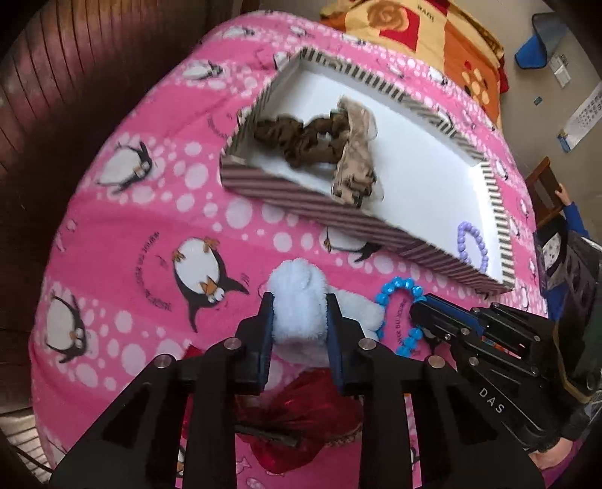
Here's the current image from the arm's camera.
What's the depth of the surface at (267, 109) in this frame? ~181 mm
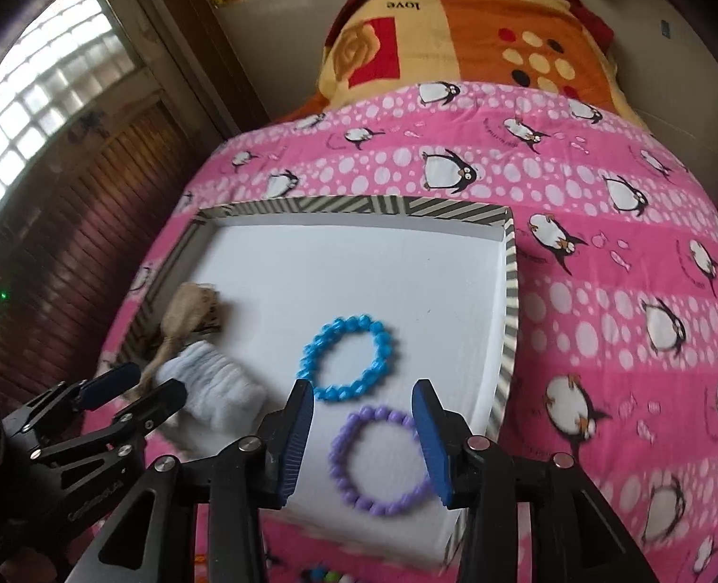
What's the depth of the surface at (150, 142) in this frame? ~424 mm
